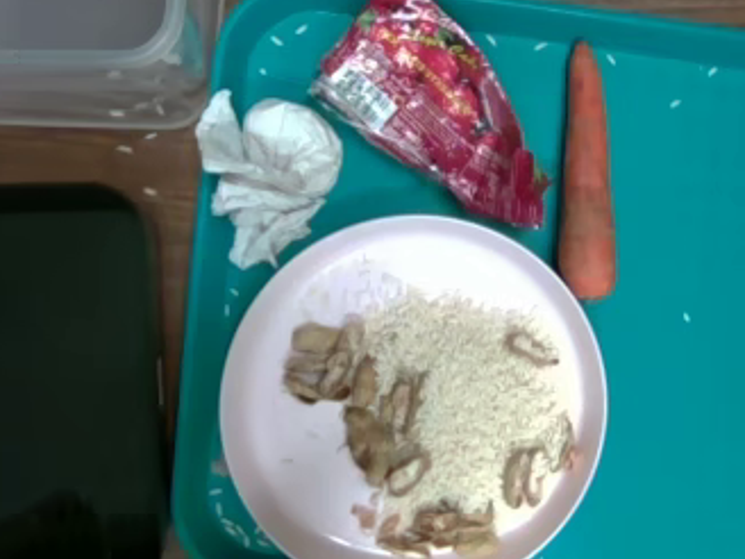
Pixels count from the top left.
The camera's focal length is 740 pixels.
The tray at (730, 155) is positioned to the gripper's right.
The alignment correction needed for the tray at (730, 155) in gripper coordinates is 14.4 cm right and 4.4 cm down.
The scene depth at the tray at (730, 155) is 38.9 cm.
